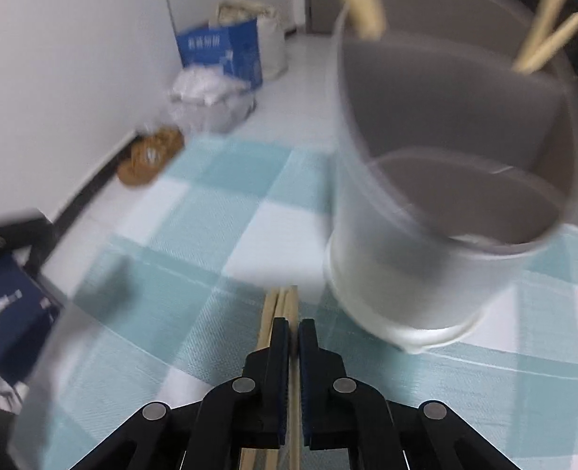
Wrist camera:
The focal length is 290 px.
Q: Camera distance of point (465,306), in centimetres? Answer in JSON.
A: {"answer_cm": 12.2}
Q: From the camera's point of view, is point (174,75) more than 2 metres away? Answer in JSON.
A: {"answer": false}
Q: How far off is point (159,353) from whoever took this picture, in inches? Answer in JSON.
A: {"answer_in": 6.4}
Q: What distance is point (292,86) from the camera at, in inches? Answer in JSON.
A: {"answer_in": 51.9}
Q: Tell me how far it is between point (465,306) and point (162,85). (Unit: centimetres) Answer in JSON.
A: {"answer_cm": 132.0}
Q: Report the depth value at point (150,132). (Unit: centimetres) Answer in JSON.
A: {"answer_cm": 97.6}
